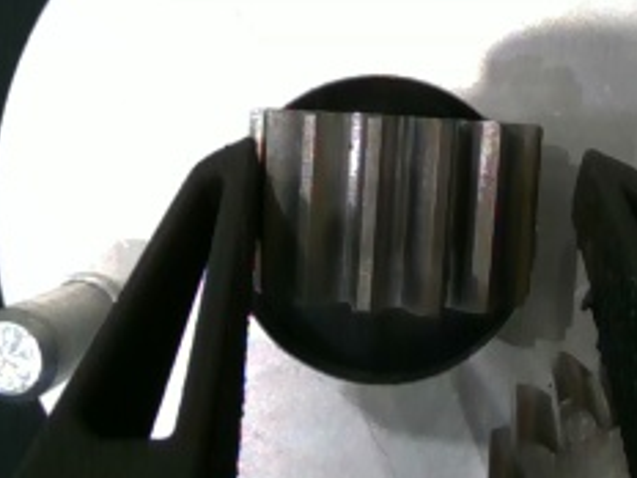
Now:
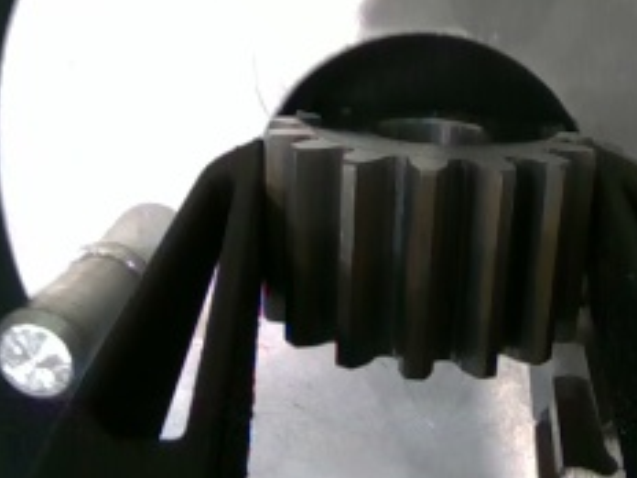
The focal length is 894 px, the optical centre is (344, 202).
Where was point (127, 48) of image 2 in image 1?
[114, 84]
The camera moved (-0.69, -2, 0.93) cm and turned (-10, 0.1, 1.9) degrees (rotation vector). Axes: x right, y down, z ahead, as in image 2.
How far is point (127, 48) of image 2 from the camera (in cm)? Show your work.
Match in image 1: (114, 84)
Lens distortion: small
Without the rotation = (114, 84) rotated by (10, -0.1, -1.9) degrees = (97, -72)
Disparity in y = -72 − 48 = -120 px
Pixels from centre = -72 − 202 = -274 px
Depth = (focal length × move down − pixels from centre × move ahead) / disparity = (894 × (-2) − (-274) × 0.93) / (-120) = (-1788 − (-254.82)) / (-120) = -1533.18 / (-120) = 12.8 cm
